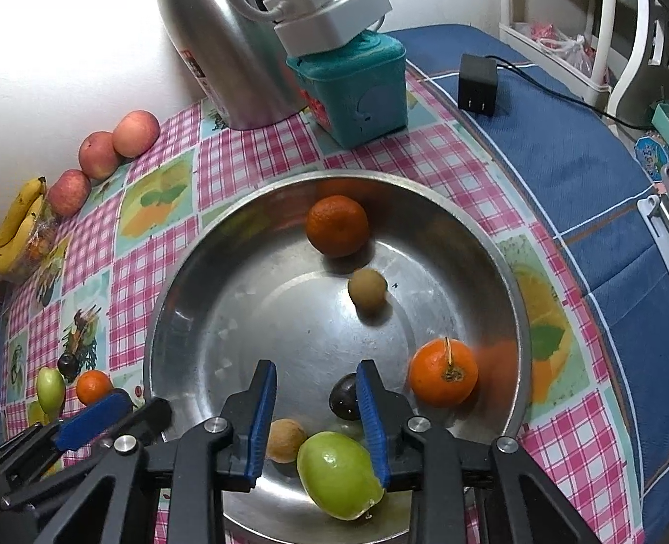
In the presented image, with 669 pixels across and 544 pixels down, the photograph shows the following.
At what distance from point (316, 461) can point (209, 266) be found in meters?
0.151

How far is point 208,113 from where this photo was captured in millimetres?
350

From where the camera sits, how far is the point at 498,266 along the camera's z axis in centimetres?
14.7

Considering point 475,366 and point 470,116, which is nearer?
point 475,366

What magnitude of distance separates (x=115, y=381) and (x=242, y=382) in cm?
14.0

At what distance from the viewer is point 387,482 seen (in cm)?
6.2

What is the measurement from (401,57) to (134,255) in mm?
308

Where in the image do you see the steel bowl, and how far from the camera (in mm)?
[265, 308], 203 mm

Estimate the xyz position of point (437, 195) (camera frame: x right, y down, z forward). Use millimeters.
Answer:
(63, -47, 172)

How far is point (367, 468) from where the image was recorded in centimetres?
12.2

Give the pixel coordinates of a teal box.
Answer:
[354,91]

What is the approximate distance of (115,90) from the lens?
0.301 meters

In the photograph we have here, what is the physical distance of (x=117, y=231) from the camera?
0.938 ft

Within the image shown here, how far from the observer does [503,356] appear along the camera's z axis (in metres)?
0.137

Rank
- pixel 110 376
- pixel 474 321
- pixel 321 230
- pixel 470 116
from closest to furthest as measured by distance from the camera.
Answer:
pixel 474 321
pixel 321 230
pixel 110 376
pixel 470 116

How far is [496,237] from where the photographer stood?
7.40 inches

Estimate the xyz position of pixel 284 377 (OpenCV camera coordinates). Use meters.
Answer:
(-0.031, 0.067, 0.180)

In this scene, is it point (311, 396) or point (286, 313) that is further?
point (286, 313)

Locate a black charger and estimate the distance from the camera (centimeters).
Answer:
(476, 85), 21.4 centimeters

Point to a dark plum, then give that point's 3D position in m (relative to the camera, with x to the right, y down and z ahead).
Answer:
(345,396), at (0.006, 0.065, 0.148)

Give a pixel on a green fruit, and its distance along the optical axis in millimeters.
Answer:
(340, 474), 118 millimeters

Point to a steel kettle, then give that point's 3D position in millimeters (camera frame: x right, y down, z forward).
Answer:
(216, 53), at (-105, -210, 213)
